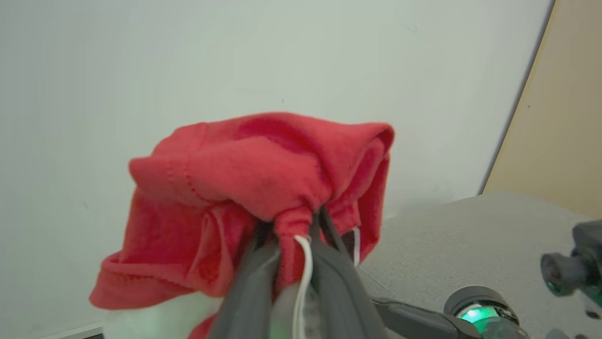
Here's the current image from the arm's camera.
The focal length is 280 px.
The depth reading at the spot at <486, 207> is 81.4 centimeters.
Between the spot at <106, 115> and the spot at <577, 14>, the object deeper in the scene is the spot at <577, 14>.
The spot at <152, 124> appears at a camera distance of 50.2 centimeters.
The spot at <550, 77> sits 121.0 centimeters from the camera.
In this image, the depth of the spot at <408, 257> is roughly 54.5 centimeters.
